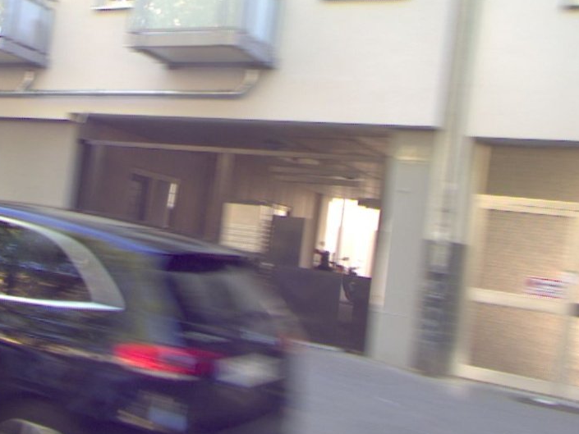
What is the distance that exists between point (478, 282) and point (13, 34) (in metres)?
7.72

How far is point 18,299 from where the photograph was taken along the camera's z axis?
391cm

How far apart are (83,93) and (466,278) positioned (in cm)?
638

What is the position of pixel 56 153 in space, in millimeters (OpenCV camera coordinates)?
(-3933, -1051, 13277)

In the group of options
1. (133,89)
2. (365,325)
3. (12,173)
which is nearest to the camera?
(365,325)

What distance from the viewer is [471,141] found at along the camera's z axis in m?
10.8

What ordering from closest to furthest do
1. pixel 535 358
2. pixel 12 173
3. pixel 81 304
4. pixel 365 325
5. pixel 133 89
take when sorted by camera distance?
pixel 81 304, pixel 535 358, pixel 365 325, pixel 133 89, pixel 12 173

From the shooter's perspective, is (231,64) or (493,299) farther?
(231,64)

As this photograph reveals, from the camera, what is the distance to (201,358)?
3.87 metres

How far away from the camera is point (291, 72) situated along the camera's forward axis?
11.5 meters

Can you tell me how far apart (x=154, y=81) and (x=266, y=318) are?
8.53m

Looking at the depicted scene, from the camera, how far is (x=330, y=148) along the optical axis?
1390cm

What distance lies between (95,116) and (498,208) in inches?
249

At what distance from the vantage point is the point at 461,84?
10687 mm

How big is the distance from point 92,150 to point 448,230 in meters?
6.19

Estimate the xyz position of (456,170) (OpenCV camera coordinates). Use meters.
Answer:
(2.02, -0.56, 10.69)

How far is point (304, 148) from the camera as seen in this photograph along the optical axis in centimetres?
1429

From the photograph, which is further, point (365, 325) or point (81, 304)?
point (365, 325)

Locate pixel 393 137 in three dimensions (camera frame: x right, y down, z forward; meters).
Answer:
(1.33, -1.01, 11.19)

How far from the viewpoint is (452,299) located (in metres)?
10.8

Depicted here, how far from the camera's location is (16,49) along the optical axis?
41.1ft

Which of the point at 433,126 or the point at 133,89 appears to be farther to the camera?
the point at 133,89

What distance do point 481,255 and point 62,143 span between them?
680cm
